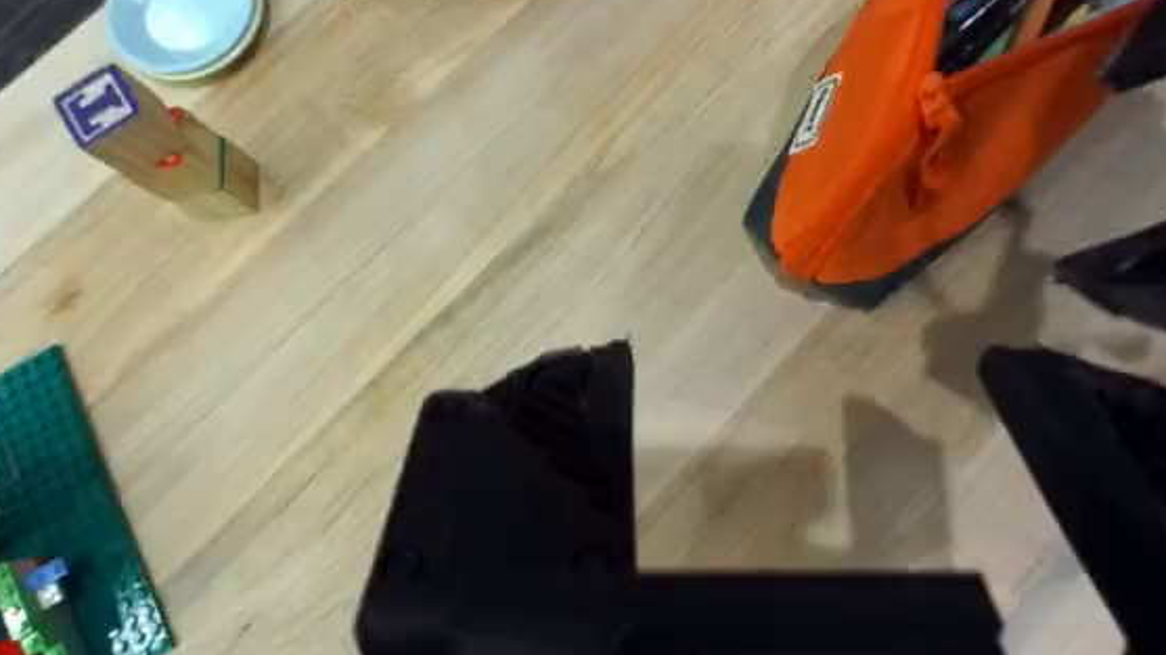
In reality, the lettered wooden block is 3.9cm wide.
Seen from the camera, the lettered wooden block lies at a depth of 32.0cm.
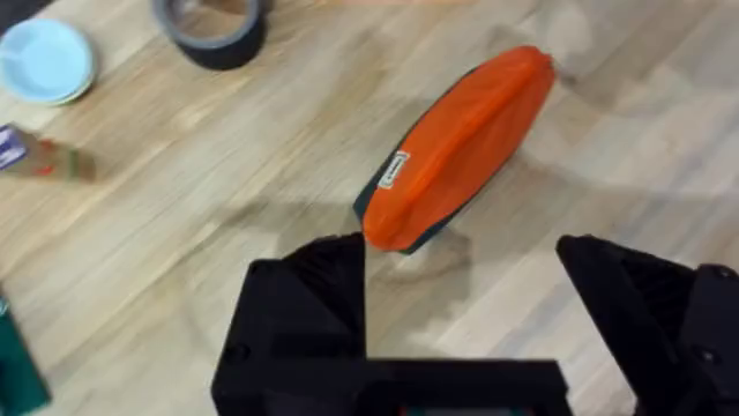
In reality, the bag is 8.9cm wide.
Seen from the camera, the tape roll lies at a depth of 42.0cm.
